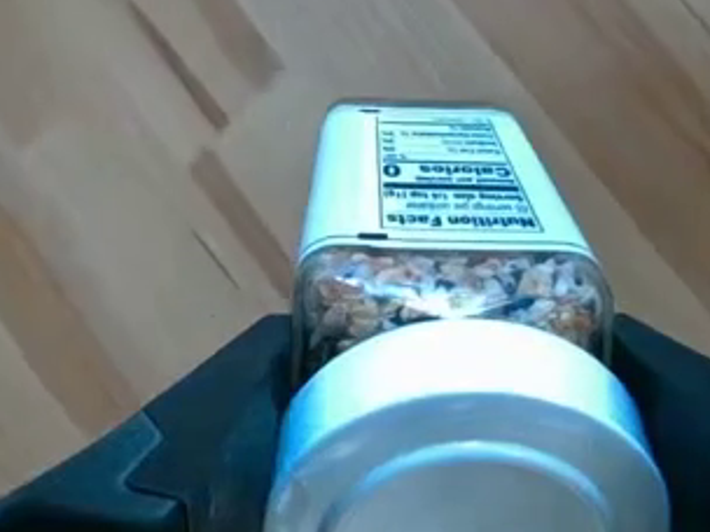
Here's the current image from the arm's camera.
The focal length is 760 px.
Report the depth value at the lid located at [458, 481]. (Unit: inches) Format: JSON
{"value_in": 2.9}
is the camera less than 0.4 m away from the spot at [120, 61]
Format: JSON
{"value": true}
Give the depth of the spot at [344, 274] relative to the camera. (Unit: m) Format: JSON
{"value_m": 0.094}
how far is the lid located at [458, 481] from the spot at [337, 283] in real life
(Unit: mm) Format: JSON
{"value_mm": 30}
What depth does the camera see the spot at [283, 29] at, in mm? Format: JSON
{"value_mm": 196}
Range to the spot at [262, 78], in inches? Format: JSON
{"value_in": 7.9}
